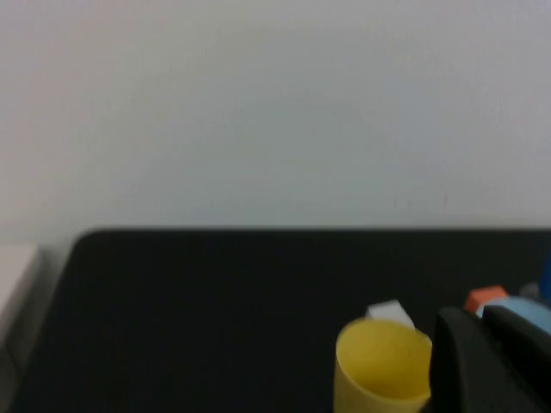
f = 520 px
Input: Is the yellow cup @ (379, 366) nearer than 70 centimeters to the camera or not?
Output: Yes.
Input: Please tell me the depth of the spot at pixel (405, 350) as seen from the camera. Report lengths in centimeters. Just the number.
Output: 42.0
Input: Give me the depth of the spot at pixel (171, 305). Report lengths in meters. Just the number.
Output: 0.540
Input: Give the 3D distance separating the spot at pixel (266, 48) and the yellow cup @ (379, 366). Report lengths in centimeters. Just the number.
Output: 32.1
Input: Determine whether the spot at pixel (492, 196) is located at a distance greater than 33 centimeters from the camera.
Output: Yes.
